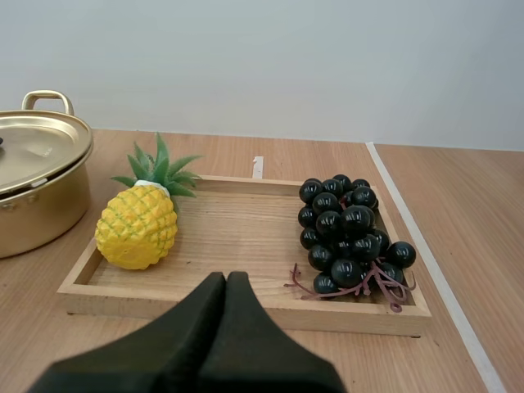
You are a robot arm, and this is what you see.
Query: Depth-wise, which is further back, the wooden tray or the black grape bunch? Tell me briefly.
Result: The more distant is the wooden tray.
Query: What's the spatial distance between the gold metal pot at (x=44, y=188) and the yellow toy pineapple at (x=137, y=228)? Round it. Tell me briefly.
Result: They're about 9 cm apart.
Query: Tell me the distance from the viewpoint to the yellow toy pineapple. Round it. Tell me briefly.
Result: Depth: 22 cm.
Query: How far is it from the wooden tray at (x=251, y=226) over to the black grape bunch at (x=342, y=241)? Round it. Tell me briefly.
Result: Roughly 10 cm.
